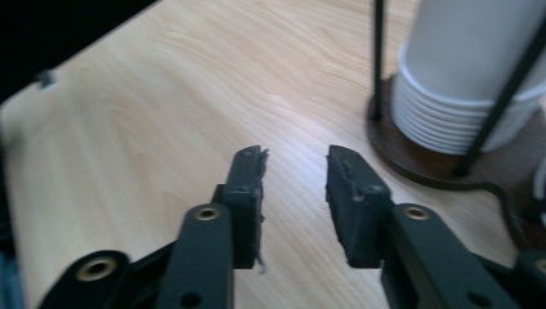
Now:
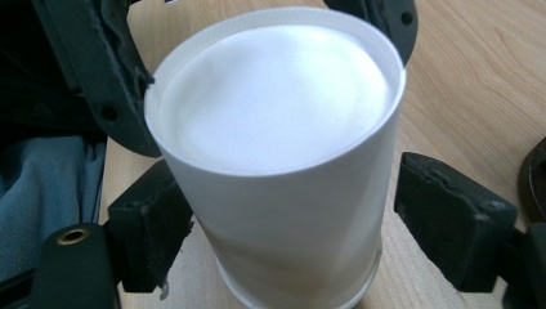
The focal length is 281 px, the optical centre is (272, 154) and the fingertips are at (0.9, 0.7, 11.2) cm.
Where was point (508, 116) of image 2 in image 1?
[348, 90]
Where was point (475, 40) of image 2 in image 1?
[310, 40]
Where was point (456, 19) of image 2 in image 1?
[292, 29]
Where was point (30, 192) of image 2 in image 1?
out of view
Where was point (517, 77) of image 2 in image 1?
[345, 59]
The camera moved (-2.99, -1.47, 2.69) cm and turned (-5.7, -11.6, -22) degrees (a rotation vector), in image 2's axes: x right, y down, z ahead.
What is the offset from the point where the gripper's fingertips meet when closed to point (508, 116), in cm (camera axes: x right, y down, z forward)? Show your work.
In image 1: (348, 90)
Lens distortion: small
Corrected for the turn = (348, 90) rotated by (5.7, 11.6, 22) degrees = (442, 102)
Parallax in x = 442 - 508 = -66 px
Pixels from centre = 442 - 272 = 170 px
Depth = (focal length * move right - pixels from centre * move ahead) / parallax = (281 * (-2.99) - 170 * 2.69) / (-66) = (-840.19 - 457.3) / (-66) = -1297.49 / (-66) = 19.7 cm
Right of the camera ~ 16.7 cm
Down from the camera ~ -2.7 cm
From the fingertips = (right, down, depth) - fingertips = (16.7, -2.7, 19.7) - (0.9, 0.7, 11.2) = (15.8, -3.4, 8.5) cm
Between the fingers? no
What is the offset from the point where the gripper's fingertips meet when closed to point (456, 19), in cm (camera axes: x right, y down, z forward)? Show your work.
In image 1: (292, 29)
Lens distortion: small
Corrected for the turn = (292, 29) rotated by (5.7, 11.6, 22) degrees = (409, 17)
Parallax in x = 409 - 456 = -47 px
Pixels from centre = 409 - 272 = 137 px
Depth = (focal length * move right - pixels from centre * move ahead) / parallax = (281 * (-2.99) - 137 * 2.69) / (-47) = (-840.19 - 368.53) / (-47) = -1208.72 / (-47) = 25.7 cm
Right of the camera ~ 17.0 cm
Down from the camera ~ -12.4 cm
From the fingertips = (right, down, depth) - fingertips = (17.0, -12.4, 25.7) - (0.9, 0.7, 11.2) = (16.1, -13.1, 14.5) cm
Between the fingers? no
